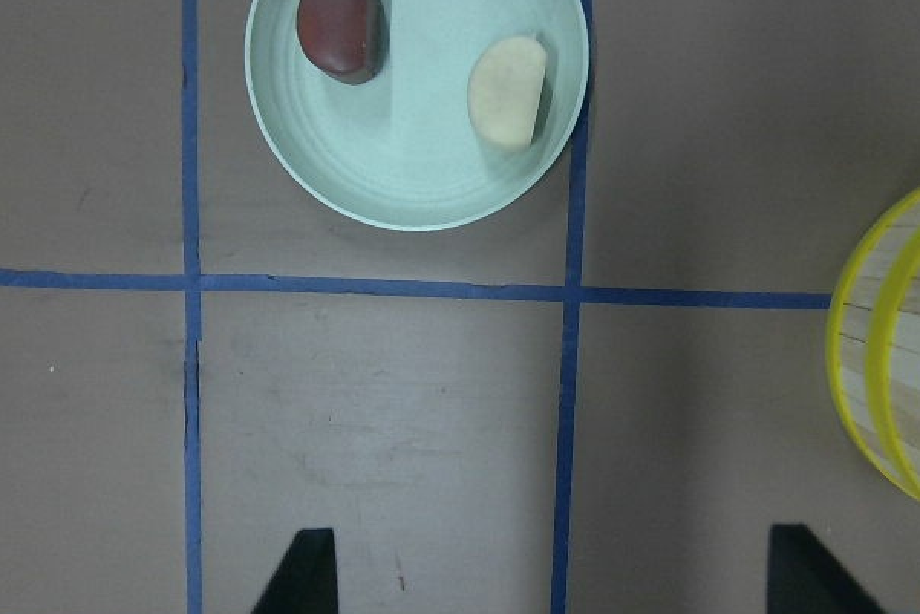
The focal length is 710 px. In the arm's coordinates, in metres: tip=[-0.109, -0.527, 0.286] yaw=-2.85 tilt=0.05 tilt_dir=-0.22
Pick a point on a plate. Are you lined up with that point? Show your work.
Plate: pixel (388, 149)
Spot straight below the gripper: (530, 342)
Offset right in the picture ≈ -0.087 m
Offset up in the picture ≈ 0.121 m
Picture right, in the arm's axes = (cos(yaw), sin(yaw)) = (cos(-2.85), sin(-2.85)) = (-0.958, -0.287)
Picture up, in the arm's axes = (-sin(yaw), cos(yaw)) = (0.287, -0.958)
Move = offset right * picture right + offset up * picture up = -0.087 * (-0.958, -0.287) + 0.121 * (0.287, -0.958) = (0.118, -0.091) m
Target = tip + move = (-0.109, -0.527) + (0.118, -0.091) = (0.009, -0.618) m
Distance to move = sqrt(0.118^2 + (-0.091)^2) = 0.149 m
Lined up (within 0.02 m)? 0.149 >= 0.02, so no
